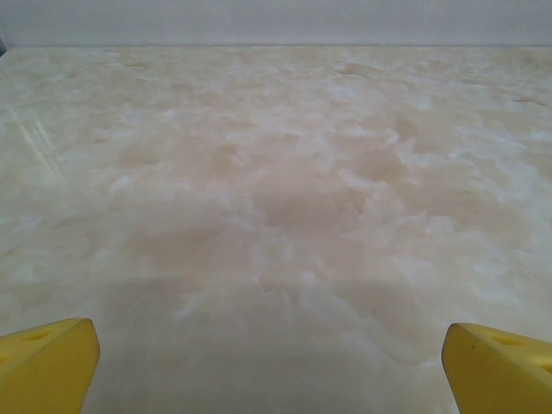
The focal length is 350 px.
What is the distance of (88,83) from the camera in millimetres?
321

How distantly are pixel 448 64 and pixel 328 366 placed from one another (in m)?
0.34

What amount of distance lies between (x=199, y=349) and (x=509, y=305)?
6.10 inches

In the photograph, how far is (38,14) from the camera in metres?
0.38

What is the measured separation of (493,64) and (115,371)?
1.404 feet

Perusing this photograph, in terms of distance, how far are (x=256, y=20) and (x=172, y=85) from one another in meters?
0.14

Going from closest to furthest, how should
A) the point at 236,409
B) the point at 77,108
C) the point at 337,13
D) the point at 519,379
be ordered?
the point at 519,379 < the point at 236,409 < the point at 77,108 < the point at 337,13

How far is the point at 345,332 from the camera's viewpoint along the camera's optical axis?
16.5 cm

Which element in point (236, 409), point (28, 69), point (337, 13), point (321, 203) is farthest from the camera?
point (337, 13)

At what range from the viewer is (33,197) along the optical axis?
0.22m

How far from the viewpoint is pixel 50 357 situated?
0.07 meters

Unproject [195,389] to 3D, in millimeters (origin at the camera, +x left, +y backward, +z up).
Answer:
(34, -145, -78)

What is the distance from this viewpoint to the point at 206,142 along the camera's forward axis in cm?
26.3

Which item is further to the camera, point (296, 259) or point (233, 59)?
point (233, 59)

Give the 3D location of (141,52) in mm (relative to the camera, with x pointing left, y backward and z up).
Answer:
(143, -367, 164)

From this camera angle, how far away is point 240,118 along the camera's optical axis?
0.936 ft

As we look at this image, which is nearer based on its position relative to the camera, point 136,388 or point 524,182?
point 136,388

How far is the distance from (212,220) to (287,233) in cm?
4.6

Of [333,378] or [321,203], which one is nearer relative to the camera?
[333,378]

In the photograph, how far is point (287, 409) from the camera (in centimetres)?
14.1

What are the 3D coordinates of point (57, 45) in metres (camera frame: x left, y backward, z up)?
(0.245, -0.383, 0.181)

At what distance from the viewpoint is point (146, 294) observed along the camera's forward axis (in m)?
0.17

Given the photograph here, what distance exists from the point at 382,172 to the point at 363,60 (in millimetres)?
175
